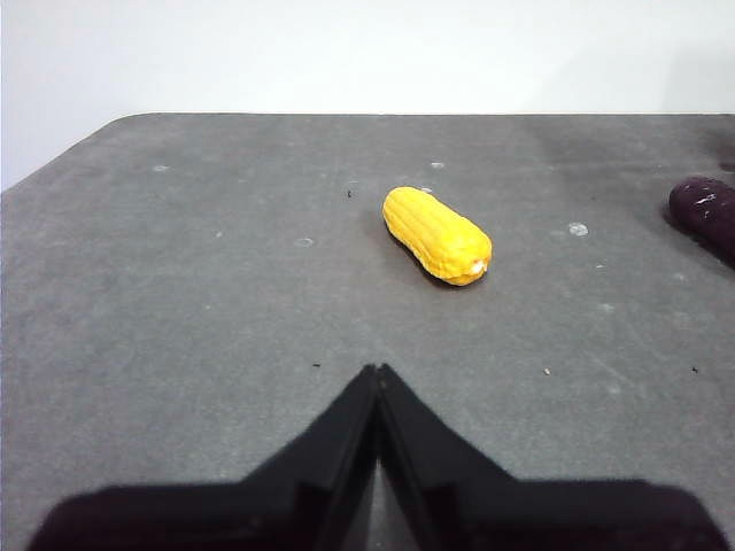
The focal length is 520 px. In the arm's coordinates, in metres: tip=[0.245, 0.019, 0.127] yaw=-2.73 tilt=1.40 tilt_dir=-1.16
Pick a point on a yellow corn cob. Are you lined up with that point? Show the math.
Yellow corn cob: at (436, 235)
Going straight down, the gripper lands: below the picture
Offset right in the picture: about 0.043 m
Offset up in the picture: about 0.242 m
Picture right, in the arm's axes = (cos(yaw), sin(yaw)) = (cos(-2.73), sin(-2.73)) = (-0.916, -0.400)
Picture up, in the arm's axes = (-sin(yaw), cos(yaw)) = (0.400, -0.916)
Move = offset right * picture right + offset up * picture up = 0.043 * (-0.916, -0.400) + 0.242 * (0.400, -0.916) = (0.057, -0.239) m
Target = tip + move = (0.245, 0.019) + (0.057, -0.239) = (0.302, -0.220) m
Distance to move = sqrt(0.057^2 + (-0.239)^2) = 0.246 m
Lined up (within 0.02 m)? 0.246 >= 0.02, so no
